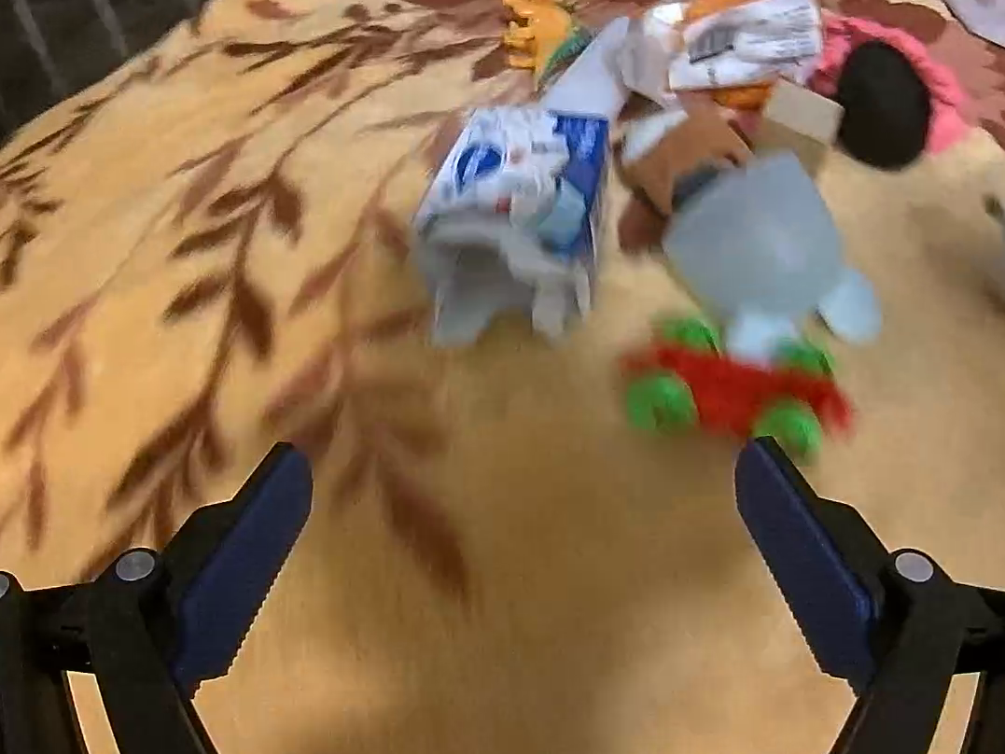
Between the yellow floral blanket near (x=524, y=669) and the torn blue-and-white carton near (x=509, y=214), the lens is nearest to the yellow floral blanket.
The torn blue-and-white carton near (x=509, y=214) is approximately 59 millimeters in width.
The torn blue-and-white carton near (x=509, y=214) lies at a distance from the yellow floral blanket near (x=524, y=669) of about 133 millimeters.
